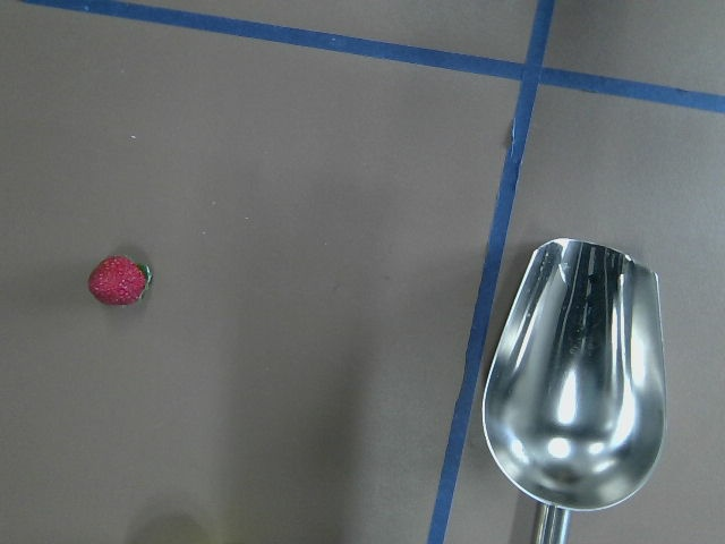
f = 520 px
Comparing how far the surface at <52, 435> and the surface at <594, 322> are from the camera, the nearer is the surface at <594, 322>.
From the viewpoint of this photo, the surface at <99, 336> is 34.6 centimeters away.
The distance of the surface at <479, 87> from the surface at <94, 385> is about 31.3 centimeters.
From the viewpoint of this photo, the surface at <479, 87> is 31.7 centimeters away.
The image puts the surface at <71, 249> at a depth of 34.5 centimeters.
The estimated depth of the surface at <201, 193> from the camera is 33.5 centimeters.
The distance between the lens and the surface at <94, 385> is 34.7 centimeters.
